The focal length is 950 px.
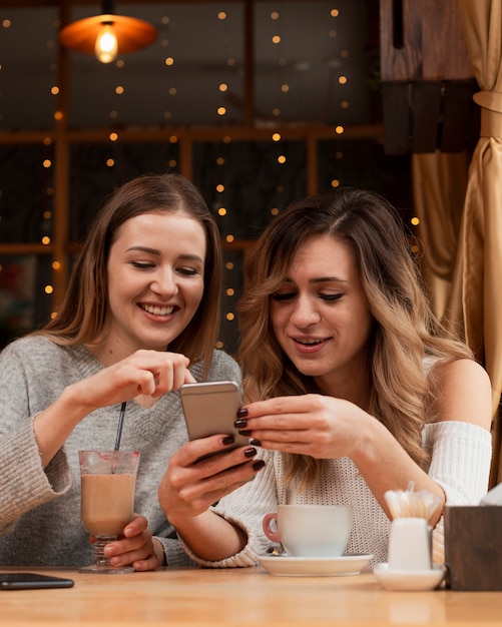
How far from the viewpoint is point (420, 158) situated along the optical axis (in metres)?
4.53

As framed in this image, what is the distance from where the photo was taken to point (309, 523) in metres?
1.67

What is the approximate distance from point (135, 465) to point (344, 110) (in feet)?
14.5

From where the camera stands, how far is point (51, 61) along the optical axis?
6164 millimetres

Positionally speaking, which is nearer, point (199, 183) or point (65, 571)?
point (65, 571)

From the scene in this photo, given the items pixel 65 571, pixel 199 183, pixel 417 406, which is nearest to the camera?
pixel 65 571

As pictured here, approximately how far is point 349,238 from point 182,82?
407 centimetres

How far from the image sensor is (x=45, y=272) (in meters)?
6.05

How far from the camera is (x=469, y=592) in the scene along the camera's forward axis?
1348 millimetres

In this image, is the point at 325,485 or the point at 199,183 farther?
the point at 199,183

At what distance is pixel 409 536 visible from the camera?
140 centimetres

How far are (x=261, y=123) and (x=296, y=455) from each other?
407 centimetres

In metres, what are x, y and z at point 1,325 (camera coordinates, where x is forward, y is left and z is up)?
(6.04, 1.59, -0.07)

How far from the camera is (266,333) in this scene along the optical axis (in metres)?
2.33

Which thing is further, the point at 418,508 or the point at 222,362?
the point at 222,362

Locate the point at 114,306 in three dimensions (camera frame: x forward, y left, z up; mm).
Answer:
(2420, 349, 17)

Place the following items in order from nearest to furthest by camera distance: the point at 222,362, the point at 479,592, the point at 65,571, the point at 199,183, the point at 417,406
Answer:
the point at 479,592
the point at 65,571
the point at 417,406
the point at 222,362
the point at 199,183

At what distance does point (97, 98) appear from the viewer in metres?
6.14

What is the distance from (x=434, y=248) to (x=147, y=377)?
2.78m

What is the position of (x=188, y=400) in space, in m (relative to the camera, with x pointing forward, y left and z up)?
(1.66, 0.11, -0.15)

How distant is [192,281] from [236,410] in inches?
31.9

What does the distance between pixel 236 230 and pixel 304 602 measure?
475 cm

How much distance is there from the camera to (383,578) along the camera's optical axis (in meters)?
1.37
